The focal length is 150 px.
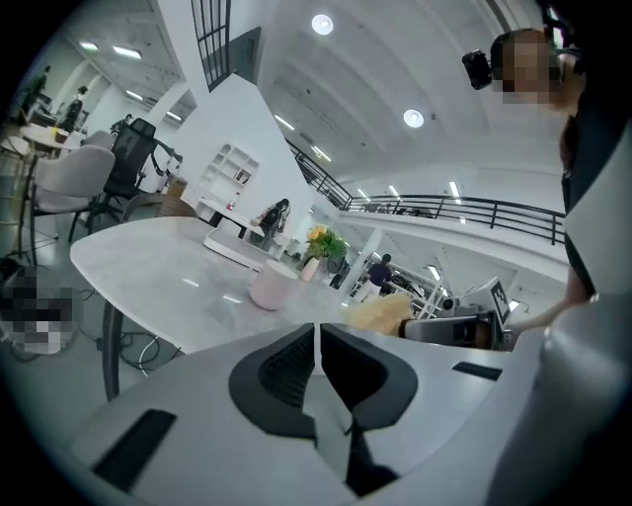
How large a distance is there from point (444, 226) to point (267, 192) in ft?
12.922

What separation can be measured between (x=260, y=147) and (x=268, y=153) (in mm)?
229

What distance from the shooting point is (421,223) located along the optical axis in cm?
291.5

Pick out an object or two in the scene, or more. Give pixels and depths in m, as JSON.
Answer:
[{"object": "pale pink cup", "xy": [275, 286], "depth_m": 0.304}, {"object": "sponge", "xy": [379, 314], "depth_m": 0.143}]

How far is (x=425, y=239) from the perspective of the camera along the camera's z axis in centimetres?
287.6

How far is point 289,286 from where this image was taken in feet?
1.054

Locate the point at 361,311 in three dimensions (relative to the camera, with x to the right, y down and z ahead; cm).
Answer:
(4.8, 6.5, 15.0)

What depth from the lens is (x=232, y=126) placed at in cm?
245.6

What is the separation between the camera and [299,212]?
12.715 ft

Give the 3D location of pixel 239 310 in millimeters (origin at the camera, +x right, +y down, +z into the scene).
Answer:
(-144, 110, 248)

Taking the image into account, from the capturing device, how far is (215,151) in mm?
2501

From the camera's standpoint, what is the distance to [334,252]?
27.98 inches

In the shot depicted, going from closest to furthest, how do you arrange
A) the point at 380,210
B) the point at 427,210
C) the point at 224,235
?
the point at 224,235 → the point at 427,210 → the point at 380,210

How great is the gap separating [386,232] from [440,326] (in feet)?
14.008

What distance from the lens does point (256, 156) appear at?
9.560ft

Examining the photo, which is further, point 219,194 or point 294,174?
point 294,174

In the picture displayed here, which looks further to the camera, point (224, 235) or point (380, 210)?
point (380, 210)

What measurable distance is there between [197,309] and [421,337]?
294mm
